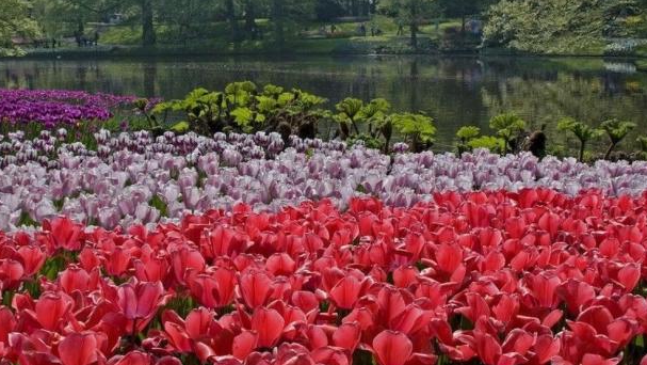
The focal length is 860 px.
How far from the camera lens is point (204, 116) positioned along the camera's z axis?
11.0 meters

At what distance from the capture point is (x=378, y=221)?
367 cm

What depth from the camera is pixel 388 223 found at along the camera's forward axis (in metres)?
3.47

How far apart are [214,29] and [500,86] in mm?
34734

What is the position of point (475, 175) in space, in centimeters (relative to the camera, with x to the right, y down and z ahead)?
(120, -6, 689)

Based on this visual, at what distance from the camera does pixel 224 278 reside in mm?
2316

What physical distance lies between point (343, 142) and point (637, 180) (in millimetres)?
3764

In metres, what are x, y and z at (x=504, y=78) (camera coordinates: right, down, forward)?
(6.40, -3.69, 30.76)

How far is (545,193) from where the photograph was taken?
4814mm

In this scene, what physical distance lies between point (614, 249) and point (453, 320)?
0.75 m

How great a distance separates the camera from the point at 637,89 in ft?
85.2

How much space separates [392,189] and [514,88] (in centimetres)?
2177

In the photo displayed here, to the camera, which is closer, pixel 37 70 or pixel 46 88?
pixel 46 88

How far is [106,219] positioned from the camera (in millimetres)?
3877

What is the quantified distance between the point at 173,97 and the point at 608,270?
68.0 feet

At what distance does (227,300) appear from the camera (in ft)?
7.63

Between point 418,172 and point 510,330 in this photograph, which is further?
point 418,172

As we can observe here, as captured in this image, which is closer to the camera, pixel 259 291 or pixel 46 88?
pixel 259 291

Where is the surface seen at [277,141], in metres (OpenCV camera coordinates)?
(-0.49, -0.43, 9.12)

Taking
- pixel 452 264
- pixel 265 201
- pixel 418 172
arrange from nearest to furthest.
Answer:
pixel 452 264, pixel 265 201, pixel 418 172

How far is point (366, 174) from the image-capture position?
6420 millimetres

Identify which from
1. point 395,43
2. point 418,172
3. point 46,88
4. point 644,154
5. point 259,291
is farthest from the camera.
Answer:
point 395,43

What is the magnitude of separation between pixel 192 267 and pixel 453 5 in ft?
191
